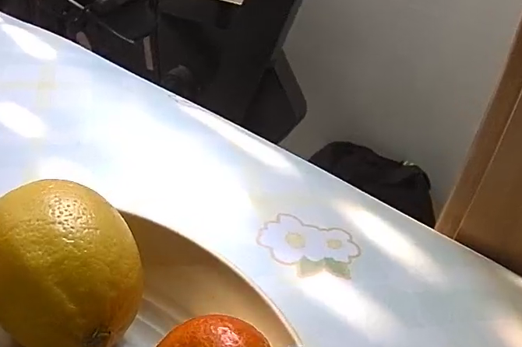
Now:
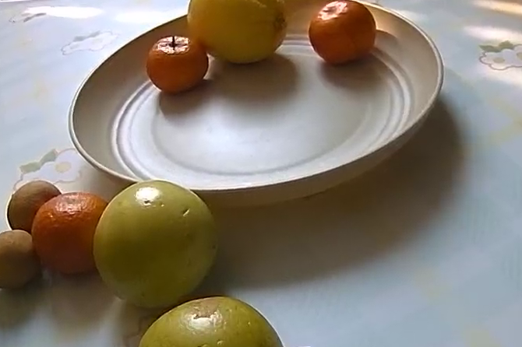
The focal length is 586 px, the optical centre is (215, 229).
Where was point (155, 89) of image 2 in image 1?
out of view
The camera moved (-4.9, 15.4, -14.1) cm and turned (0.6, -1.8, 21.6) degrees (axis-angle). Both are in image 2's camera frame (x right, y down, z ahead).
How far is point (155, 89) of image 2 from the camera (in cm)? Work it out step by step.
Same point in image 1: out of view, so can't triangulate
Depth: about 34.3 cm
